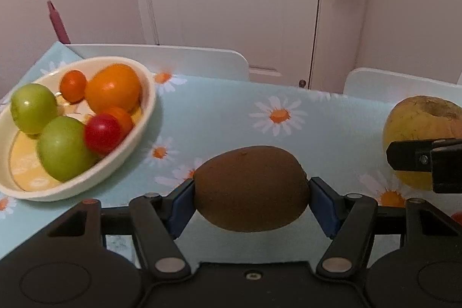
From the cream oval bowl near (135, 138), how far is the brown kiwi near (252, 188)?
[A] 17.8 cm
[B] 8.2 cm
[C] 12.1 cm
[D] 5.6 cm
[C]
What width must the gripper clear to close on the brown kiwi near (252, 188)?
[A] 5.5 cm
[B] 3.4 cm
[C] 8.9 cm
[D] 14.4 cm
[A]
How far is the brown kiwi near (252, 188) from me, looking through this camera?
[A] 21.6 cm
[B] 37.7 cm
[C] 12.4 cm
[C]
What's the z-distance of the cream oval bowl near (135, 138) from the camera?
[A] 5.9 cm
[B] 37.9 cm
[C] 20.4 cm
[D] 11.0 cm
[C]
